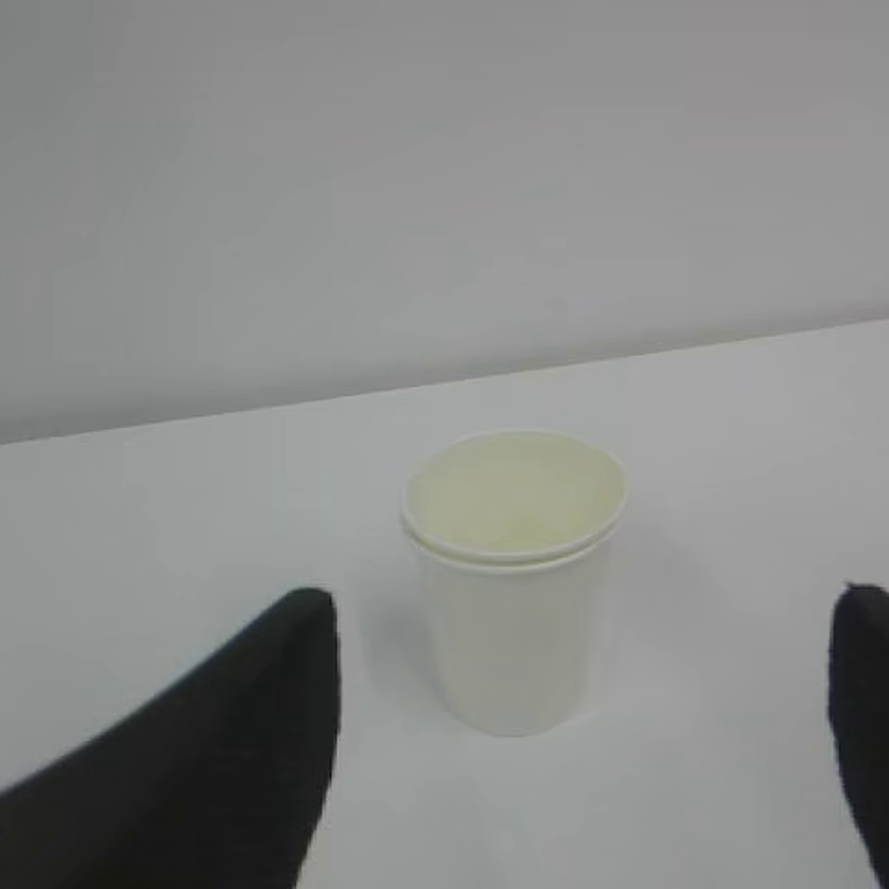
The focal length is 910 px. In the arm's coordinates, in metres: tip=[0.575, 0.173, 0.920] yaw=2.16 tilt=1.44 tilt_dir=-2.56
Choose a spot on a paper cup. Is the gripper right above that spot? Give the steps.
Paper cup: pixel (515, 580)
Spot straight below the gripper: below the picture
Gap right in the picture ≈ -0.013 m
Gap up in the picture ≈ 0.121 m
Picture right, in the arm's axes = (cos(yaw), sin(yaw)) = (cos(2.16), sin(2.16)) = (-0.556, 0.831)
Picture up, in the arm's axes = (-sin(yaw), cos(yaw)) = (-0.831, -0.556)
Move = gap right * picture right + gap up * picture up = -0.013 * (-0.556, 0.831) + 0.121 * (-0.831, -0.556) = (-0.093, -0.078) m
Goal = tip + move = (0.575, 0.173) + (-0.093, -0.078) = (0.482, 0.095) m
Distance to move = sqrt((-0.093)^2 + (-0.078)^2) = 0.121 m
Lined up (within 0.02 m)? 0.121 >= 0.02, so no
